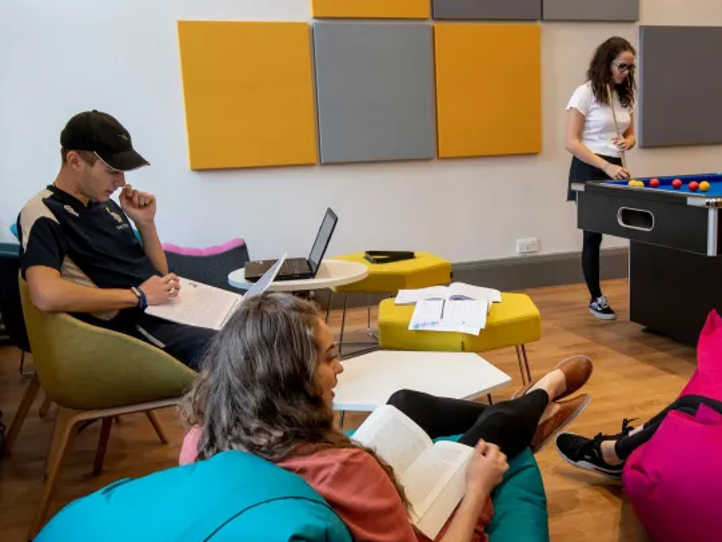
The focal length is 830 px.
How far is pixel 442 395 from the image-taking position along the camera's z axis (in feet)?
8.07

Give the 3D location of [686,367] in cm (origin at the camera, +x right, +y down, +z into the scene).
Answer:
(152, 45, 382)

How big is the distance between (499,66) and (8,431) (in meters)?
3.62

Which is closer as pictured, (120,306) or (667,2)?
(120,306)

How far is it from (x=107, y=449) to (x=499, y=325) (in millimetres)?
1571

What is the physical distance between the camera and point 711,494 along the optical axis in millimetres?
1920

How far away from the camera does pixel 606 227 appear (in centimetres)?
418

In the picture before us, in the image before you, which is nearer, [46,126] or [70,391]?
[70,391]

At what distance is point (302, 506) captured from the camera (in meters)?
1.28

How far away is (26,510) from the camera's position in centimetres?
270

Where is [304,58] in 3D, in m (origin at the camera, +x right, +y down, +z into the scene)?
(-0.33, -1.25, 4.93)

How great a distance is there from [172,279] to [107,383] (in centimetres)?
45

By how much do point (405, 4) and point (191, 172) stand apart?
5.37 feet

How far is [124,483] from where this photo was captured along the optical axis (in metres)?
1.49

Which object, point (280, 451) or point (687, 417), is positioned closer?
point (280, 451)

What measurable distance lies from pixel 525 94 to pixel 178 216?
235cm

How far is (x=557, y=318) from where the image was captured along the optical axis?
4.81 m

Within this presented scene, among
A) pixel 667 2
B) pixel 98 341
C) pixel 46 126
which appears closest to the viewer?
pixel 98 341

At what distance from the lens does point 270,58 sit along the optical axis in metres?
4.86

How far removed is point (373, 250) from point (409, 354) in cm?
201

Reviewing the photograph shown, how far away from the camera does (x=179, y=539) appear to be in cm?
127

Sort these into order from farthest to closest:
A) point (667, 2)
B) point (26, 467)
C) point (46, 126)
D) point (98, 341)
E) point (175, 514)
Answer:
1. point (667, 2)
2. point (46, 126)
3. point (26, 467)
4. point (98, 341)
5. point (175, 514)

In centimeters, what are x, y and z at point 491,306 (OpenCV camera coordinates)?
(53, 14, 332)
